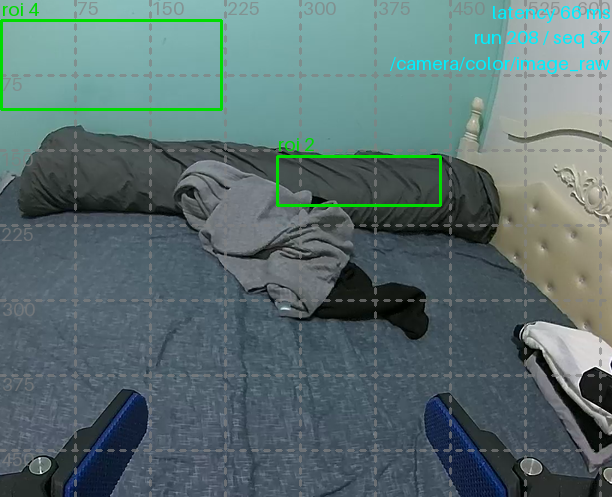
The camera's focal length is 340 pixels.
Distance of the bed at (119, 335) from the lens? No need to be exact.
0.54 metres

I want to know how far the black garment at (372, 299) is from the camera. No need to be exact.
0.71 metres

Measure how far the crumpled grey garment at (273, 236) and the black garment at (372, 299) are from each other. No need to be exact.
0.27 metres

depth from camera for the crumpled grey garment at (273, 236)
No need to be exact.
0.80 metres

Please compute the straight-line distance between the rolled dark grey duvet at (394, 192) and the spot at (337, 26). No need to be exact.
0.68 metres

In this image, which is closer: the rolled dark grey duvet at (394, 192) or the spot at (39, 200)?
The spot at (39, 200)

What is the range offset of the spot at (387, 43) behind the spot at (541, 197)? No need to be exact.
0.20 metres

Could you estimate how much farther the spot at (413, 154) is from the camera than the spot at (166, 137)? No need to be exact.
0.20 metres

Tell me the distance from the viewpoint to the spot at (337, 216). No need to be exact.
0.87 metres

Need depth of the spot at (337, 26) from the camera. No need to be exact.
1.09 metres

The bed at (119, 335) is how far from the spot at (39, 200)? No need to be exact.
0.65 metres

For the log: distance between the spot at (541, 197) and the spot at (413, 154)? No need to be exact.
0.58 metres

